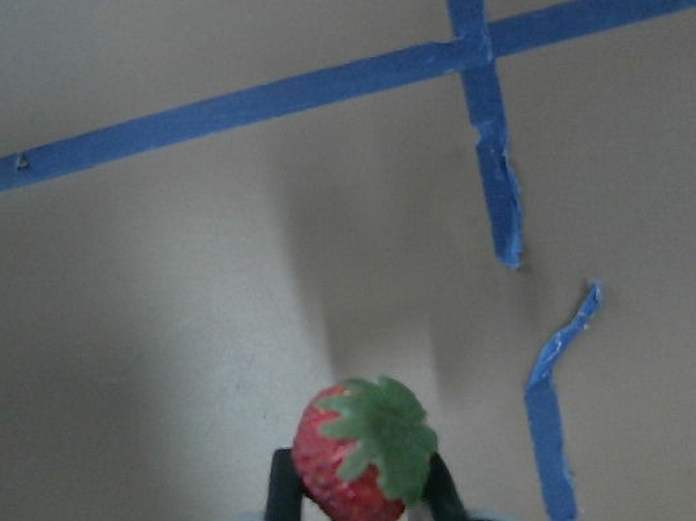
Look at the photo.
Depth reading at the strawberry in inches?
5.1 inches
